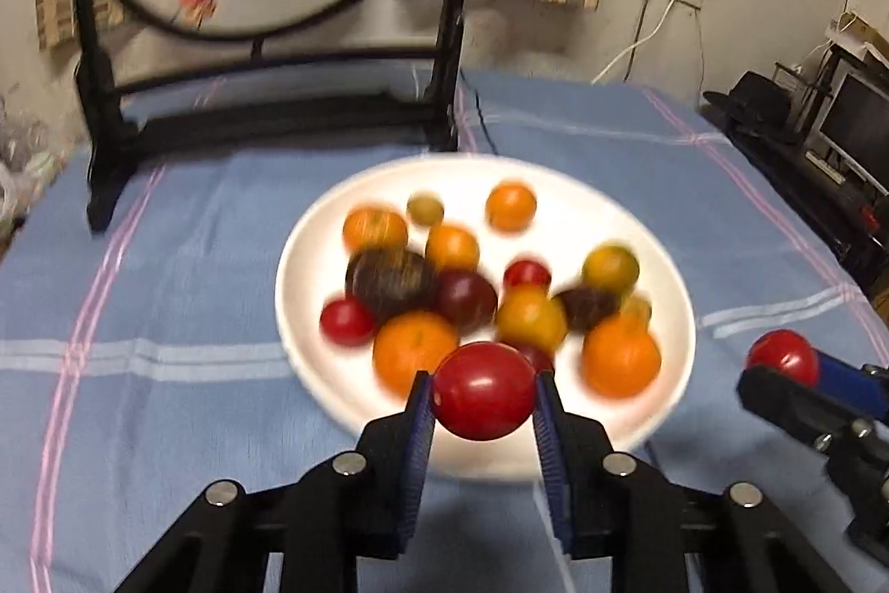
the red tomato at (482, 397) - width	2.7 centimetres.
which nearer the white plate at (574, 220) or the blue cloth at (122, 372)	The blue cloth.
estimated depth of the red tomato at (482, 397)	10.5 centimetres.
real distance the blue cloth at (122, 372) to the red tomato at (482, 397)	23.2 centimetres.
